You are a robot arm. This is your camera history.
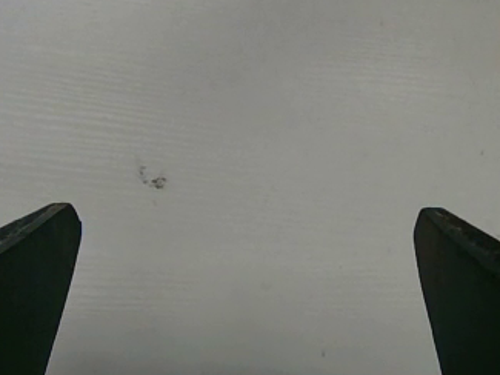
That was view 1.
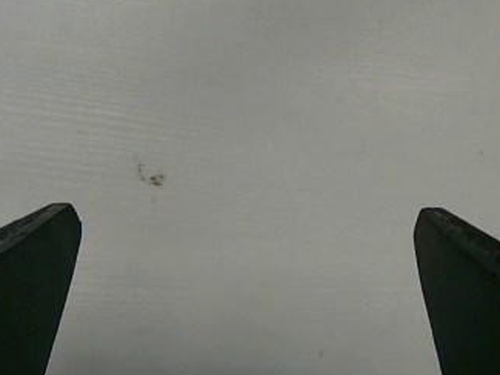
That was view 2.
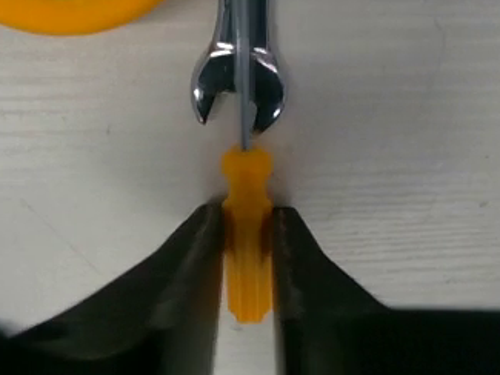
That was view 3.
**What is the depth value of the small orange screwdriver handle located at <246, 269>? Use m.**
I'd estimate 0.148 m.

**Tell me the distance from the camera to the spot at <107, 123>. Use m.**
Close to 0.134 m.

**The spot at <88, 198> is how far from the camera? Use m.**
Approximately 0.146 m.

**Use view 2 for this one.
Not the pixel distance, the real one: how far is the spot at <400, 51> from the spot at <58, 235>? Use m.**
Roughly 0.259 m.

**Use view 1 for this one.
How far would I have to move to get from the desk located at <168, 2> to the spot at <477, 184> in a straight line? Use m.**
About 0.212 m, straight-line.

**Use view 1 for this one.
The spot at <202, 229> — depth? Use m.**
I'd estimate 0.341 m.

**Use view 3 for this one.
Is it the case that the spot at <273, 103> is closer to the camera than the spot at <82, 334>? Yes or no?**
no

